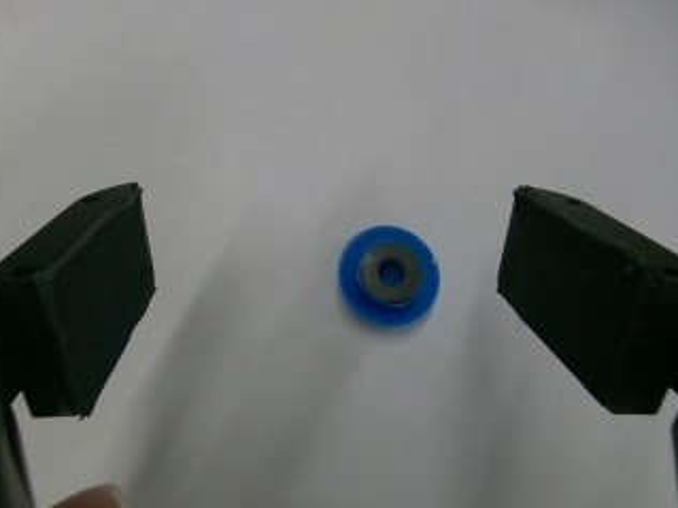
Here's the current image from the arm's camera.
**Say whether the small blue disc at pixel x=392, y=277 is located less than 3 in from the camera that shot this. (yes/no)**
no

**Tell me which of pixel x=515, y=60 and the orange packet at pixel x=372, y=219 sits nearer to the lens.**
orange packet not visible

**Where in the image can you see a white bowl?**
not in the image

